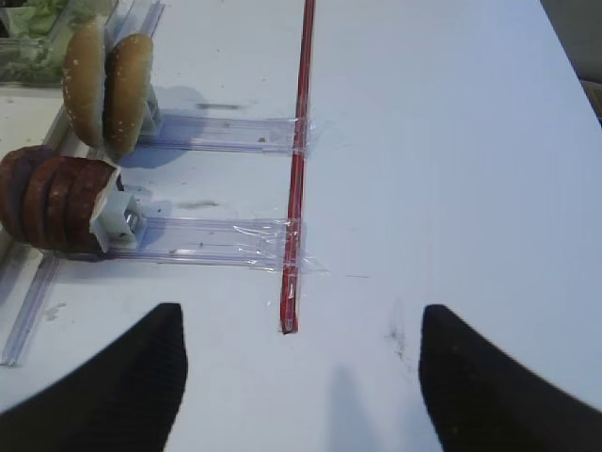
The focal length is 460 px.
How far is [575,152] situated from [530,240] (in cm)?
11.0

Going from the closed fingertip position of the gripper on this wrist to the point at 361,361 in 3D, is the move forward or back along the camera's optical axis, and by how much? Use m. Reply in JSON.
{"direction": "forward", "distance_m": 0.166}

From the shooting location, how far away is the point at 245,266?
12.70 inches

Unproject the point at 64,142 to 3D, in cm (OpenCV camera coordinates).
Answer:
(-19.6, -5.7, 37.9)

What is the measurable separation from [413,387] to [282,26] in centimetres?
38.2

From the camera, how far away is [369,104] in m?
0.424

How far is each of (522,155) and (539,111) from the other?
63mm

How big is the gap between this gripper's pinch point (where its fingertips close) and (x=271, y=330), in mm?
183

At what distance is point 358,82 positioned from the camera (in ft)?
1.452

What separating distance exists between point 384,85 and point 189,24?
21.8cm

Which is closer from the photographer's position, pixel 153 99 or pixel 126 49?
pixel 126 49

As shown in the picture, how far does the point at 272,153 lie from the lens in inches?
15.19

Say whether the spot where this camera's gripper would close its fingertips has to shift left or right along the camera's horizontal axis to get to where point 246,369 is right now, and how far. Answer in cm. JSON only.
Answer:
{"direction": "left", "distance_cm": 3.4}

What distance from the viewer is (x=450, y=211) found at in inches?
13.94

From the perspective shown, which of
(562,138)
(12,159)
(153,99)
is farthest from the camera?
(562,138)

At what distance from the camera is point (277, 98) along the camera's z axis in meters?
0.427

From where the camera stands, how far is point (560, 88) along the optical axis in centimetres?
44.2

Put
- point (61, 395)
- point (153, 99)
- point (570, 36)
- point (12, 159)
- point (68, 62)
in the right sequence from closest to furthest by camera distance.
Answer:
1. point (61, 395)
2. point (12, 159)
3. point (68, 62)
4. point (153, 99)
5. point (570, 36)

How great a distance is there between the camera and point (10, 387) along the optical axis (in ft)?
0.891

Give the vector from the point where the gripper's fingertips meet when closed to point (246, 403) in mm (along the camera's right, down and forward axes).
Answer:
(-33, 79, 150)

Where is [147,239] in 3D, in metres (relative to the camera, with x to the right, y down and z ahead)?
(-0.113, 0.020, 0.333)

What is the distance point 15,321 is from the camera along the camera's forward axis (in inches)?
11.62

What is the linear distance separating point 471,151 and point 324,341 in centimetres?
21.2

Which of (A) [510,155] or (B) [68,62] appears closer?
(B) [68,62]

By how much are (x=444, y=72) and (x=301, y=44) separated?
0.147 meters

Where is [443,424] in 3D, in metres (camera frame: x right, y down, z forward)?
(0.031, 0.047, 0.103)

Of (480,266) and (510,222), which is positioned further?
(510,222)
